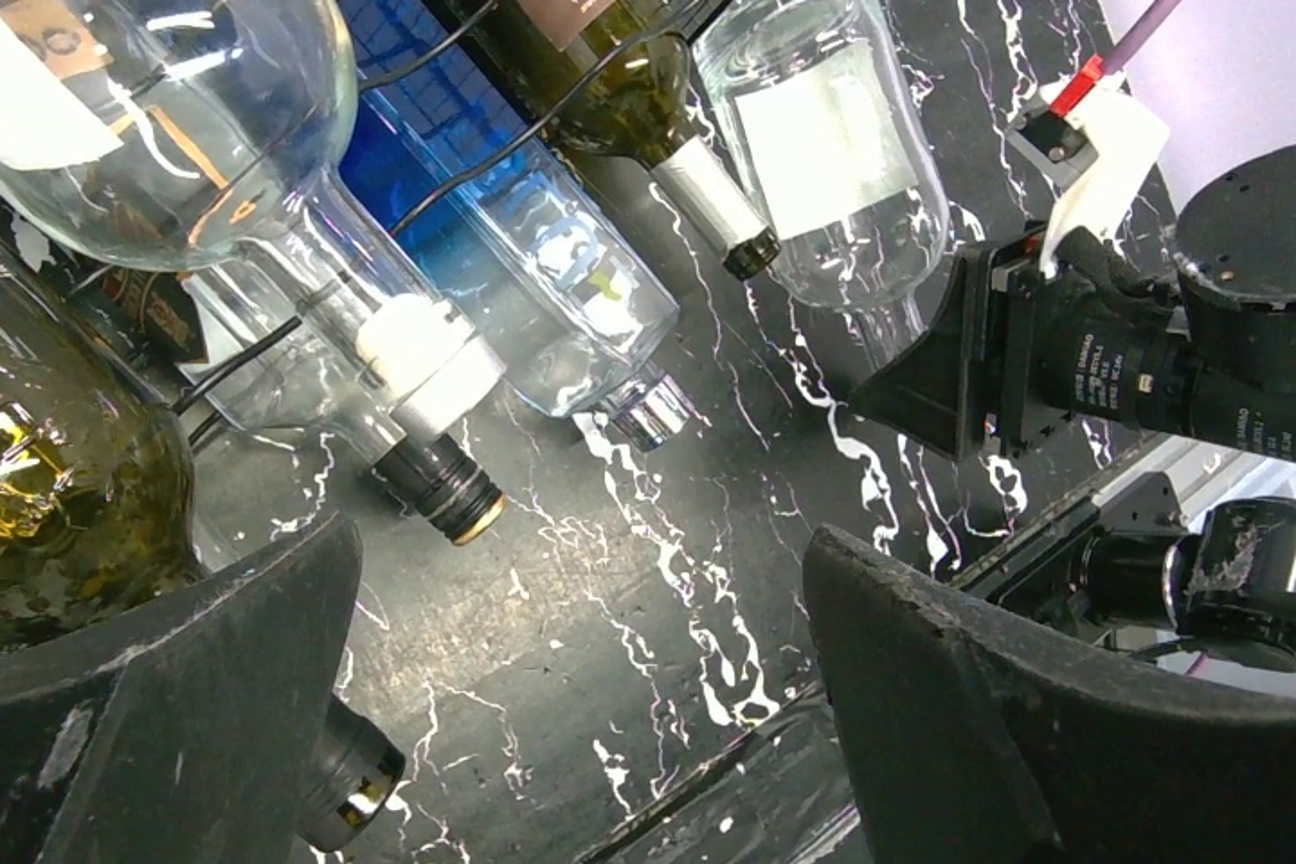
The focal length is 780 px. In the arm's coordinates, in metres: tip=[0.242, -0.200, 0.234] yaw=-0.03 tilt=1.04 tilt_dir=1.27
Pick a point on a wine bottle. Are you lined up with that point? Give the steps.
Wine bottle: at (15, 476)
Going straight down, the gripper lands at: (380, 527)
Error right in the picture ≈ -0.101 m
Error up in the picture ≈ 0.011 m
Picture right, in the arm's axes = (cos(yaw), sin(yaw)) = (cos(-0.03), sin(-0.03)) = (1.000, -0.030)
Picture up, in the arm's axes = (-sin(yaw), cos(yaw)) = (0.030, 1.000)
Move = error right × picture right + error up × picture up = -0.101 × (1.000, -0.030) + 0.011 × (0.030, 1.000) = (-0.101, 0.014) m
New position = tip + move = (0.242, -0.200) + (-0.101, 0.014) = (0.141, -0.186) m
Length of the move = √((-0.101)² + 0.014²) = 0.102 m
Lined up (within 0.02 m)? 0.102 ≥ 0.02, so no
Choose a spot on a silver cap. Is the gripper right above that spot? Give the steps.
Silver cap: at (650, 414)
Going straight down, the gripper lands at: (380, 527)
Error right in the picture ≈ 0.102 m
Error up in the picture ≈ 0.048 m
Picture right, in the arm's axes = (cos(yaw), sin(yaw)) = (cos(-0.03), sin(-0.03)) = (1.000, -0.030)
Picture up, in the arm's axes = (-sin(yaw), cos(yaw)) = (0.030, 1.000)
Move = error right × picture right + error up × picture up = 0.102 × (1.000, -0.030) + 0.048 × (0.030, 1.000) = (0.103, 0.045) m
New position = tip + move = (0.242, -0.200) + (0.103, 0.045) = (0.345, -0.155) m
Length of the move = √(0.103² + 0.045²) = 0.112 m
Lined up (within 0.02 m)? 0.112 ≥ 0.02, so no
